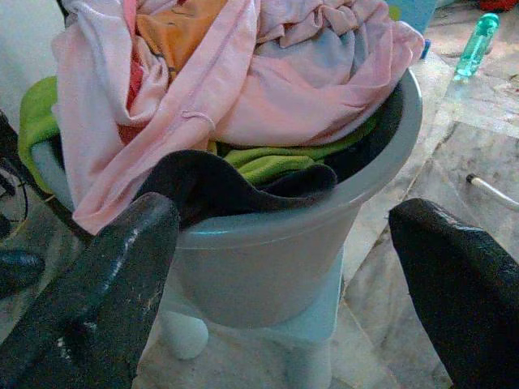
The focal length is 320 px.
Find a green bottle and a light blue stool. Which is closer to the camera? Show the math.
Green bottle: pixel (475, 45), depth ≈ 112.2 cm
Light blue stool: pixel (321, 324), depth ≈ 41.8 cm
Comparison: 41.8 < 112.2
Closer to the camera: light blue stool
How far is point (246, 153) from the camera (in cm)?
21.5
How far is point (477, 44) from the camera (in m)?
1.11
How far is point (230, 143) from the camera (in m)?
0.21
